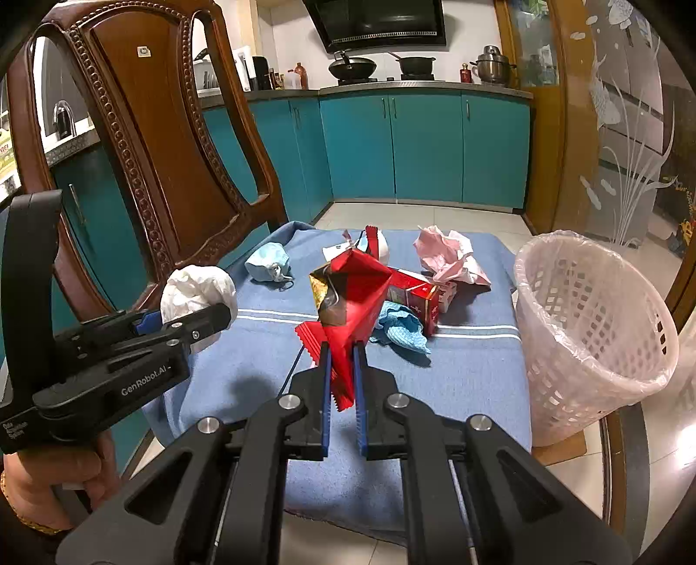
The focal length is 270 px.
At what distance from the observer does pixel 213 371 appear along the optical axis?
27.3 cm

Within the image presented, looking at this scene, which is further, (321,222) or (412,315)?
(321,222)

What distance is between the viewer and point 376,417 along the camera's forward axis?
73mm

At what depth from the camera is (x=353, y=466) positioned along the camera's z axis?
6.96 inches

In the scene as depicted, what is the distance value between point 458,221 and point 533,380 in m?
1.344

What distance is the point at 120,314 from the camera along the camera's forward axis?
148 mm

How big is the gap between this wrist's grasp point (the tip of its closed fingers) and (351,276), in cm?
4.2

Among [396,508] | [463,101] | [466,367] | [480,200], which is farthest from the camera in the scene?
[480,200]

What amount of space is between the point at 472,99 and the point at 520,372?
4.951 ft

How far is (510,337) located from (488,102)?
147.8 cm

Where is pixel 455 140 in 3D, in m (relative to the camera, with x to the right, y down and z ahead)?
(0.637, -0.813, 1.290)

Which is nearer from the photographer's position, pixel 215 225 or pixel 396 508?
pixel 396 508

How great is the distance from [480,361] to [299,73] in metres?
2.203

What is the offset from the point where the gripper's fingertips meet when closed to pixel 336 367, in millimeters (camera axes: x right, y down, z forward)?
(-5, 2, -12)

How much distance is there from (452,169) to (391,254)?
4.255 ft

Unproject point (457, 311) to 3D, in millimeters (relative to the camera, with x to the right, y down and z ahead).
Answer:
(134, 35, 297)

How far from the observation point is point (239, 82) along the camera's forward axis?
0.357 meters

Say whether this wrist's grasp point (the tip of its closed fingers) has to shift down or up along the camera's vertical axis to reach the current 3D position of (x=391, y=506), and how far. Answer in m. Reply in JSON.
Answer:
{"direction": "down", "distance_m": 0.132}

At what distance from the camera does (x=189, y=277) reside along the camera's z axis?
0.520ft

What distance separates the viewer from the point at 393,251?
0.423 meters

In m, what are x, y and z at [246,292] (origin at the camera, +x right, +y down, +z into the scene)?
(-0.150, 0.016, 0.391)

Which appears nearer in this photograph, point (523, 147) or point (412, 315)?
point (412, 315)

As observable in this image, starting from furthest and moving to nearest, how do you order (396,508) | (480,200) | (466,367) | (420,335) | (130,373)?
(480,200) → (420,335) → (466,367) → (396,508) → (130,373)

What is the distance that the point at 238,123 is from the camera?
38.7 cm

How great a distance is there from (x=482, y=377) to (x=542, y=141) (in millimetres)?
1467

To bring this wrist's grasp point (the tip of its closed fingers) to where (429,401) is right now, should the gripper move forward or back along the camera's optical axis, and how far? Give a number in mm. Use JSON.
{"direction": "forward", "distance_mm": 85}

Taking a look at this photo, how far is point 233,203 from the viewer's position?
38.3 centimetres
